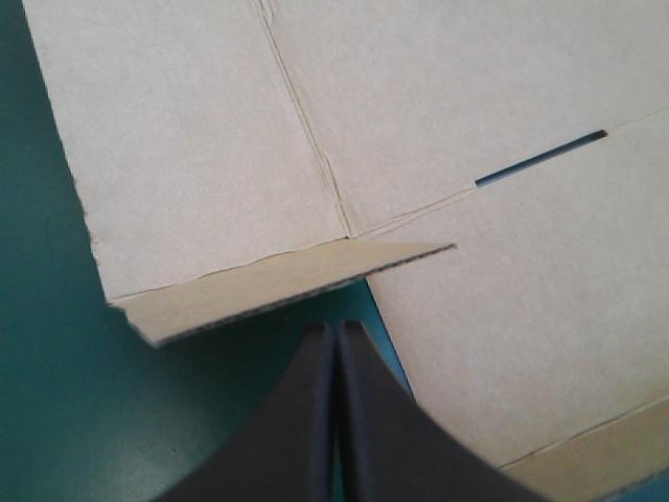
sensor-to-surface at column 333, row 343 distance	104 mm
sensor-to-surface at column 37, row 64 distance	254 mm
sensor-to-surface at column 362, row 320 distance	208 mm
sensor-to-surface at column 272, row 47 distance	250 mm
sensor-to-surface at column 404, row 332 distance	206 mm
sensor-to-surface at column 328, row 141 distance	233 mm
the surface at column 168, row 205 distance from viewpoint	229 mm
